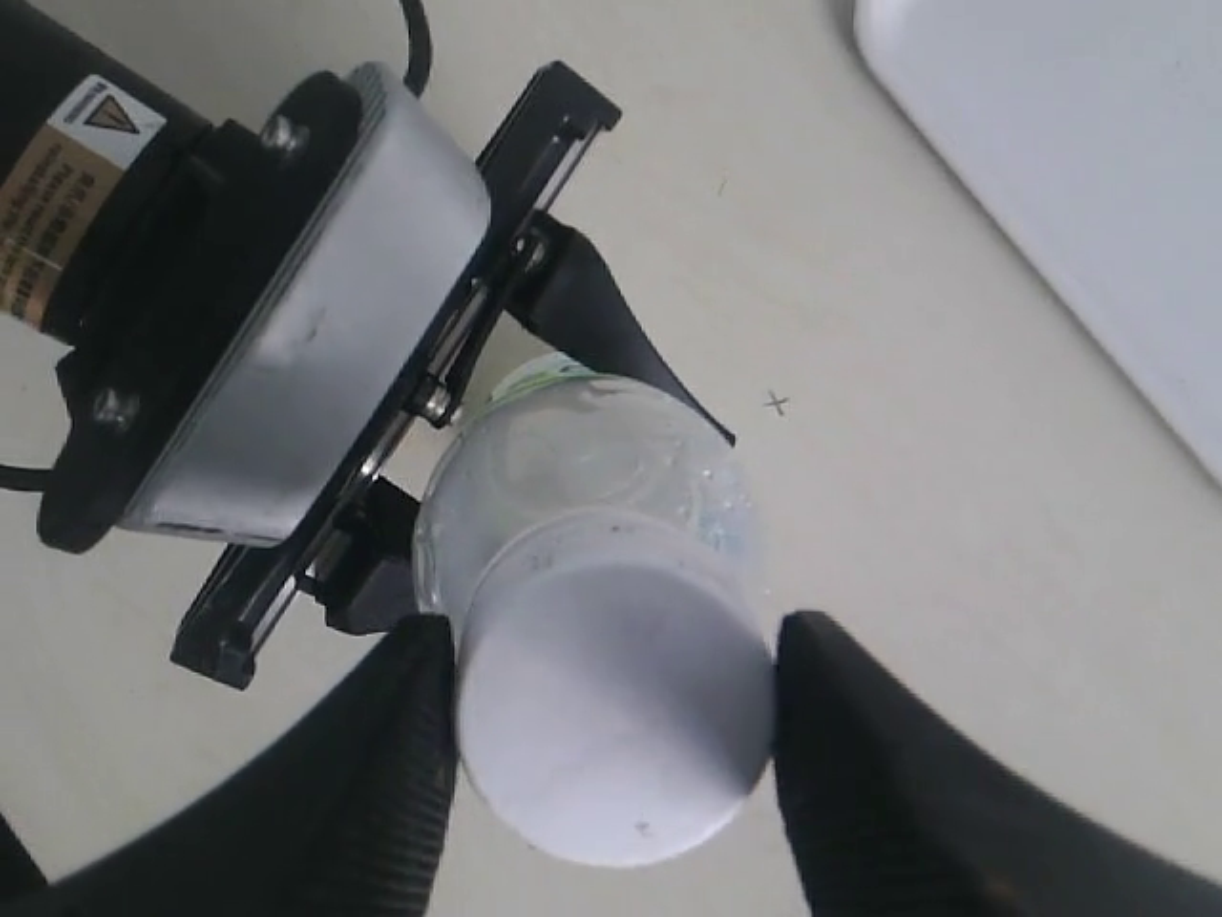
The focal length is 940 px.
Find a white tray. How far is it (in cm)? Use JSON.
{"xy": [1072, 109], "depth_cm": 35.0}
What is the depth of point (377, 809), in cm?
8.5
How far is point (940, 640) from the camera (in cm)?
34.3
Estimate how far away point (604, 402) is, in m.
0.179
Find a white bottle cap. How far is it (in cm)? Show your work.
Position in the image: (617, 660)
Endpoints: (615, 511), (615, 866)
Span in pixels = 866 - 511 = 355 px
Physical span ≈ 4.4 cm
Depth = focal length * physical span / span in pixels = 940 * 4.4 / 355 = 11.7 cm
